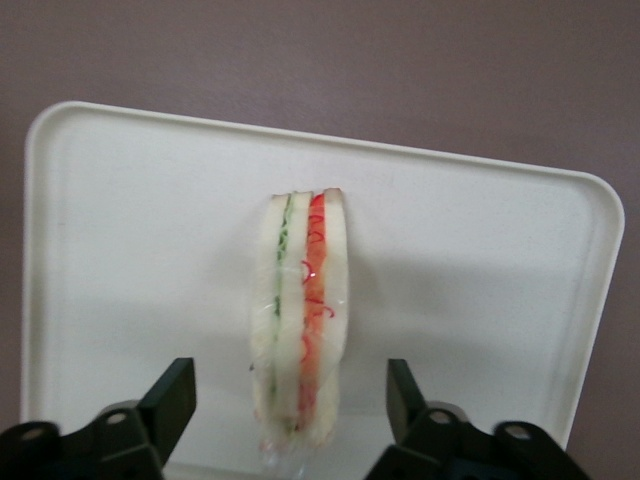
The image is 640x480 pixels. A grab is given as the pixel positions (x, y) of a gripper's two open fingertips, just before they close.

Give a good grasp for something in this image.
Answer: [[238, 313], [367, 313]]

